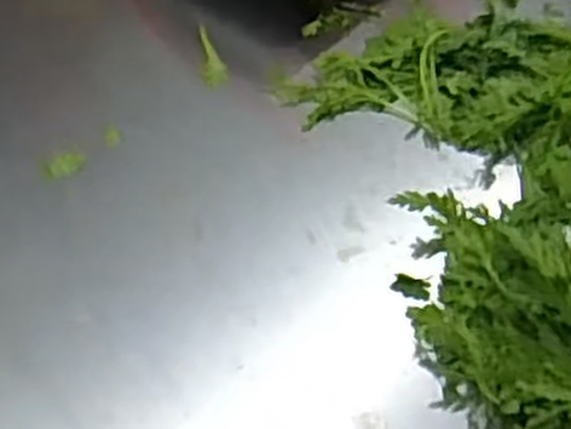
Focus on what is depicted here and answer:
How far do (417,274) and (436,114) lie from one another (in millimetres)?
171

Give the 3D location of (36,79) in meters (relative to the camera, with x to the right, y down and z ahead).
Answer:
(-0.225, -0.122, 0.799)

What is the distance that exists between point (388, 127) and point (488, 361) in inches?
10.08

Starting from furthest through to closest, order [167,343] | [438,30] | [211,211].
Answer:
[438,30] > [211,211] > [167,343]

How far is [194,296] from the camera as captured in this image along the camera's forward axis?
2.205ft

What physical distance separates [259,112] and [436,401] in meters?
0.292

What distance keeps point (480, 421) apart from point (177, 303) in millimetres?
225

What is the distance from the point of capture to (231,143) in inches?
30.15

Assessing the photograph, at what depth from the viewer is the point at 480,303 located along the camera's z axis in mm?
659

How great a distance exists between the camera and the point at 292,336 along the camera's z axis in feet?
2.163

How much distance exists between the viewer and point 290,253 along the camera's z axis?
0.704 meters

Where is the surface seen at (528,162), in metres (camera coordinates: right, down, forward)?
(0.199, -0.044, 0.773)

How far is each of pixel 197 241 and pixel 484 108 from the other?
0.906 feet

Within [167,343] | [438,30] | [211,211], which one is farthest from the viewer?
[438,30]

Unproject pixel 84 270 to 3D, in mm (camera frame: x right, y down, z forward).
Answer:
(-152, 42, 677)

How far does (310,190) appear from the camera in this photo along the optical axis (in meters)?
0.745

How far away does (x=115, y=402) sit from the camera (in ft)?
2.035

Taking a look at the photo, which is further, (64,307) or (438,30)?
(438,30)

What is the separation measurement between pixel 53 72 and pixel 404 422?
16.98 inches

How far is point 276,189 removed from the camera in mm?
739

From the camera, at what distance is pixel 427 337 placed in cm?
66.8

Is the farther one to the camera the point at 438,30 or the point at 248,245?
the point at 438,30
